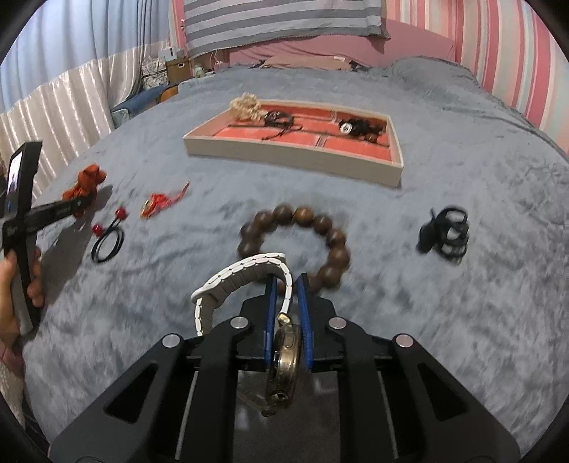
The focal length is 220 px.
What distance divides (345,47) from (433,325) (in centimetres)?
192.0

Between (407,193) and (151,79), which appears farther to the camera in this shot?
(151,79)

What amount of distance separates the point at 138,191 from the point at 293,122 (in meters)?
0.313

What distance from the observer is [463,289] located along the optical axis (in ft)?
0.491

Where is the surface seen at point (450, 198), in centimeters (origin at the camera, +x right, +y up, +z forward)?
(22.3, 3.7, 23.3)

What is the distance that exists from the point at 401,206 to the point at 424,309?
0.128m

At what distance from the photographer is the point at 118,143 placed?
1.473 feet

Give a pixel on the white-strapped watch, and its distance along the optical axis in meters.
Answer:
[249, 272], 0.122 meters

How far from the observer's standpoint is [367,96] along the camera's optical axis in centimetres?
62.7

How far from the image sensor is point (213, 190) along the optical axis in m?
0.254

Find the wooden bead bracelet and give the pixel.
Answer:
[320, 228]

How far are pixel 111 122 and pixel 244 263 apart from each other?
6.013 feet

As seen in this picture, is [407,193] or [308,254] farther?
[407,193]

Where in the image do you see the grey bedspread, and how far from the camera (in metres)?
(444, 320), 0.135 metres

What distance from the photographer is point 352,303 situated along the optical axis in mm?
158

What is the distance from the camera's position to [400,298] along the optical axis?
155 mm

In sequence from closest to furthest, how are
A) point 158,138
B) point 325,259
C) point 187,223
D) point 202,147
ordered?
point 325,259, point 187,223, point 202,147, point 158,138

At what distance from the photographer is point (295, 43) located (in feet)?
4.339

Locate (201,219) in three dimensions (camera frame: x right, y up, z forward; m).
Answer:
(-0.086, 0.007, 0.218)

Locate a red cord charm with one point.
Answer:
[160,201]

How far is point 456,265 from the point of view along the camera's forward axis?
166 mm
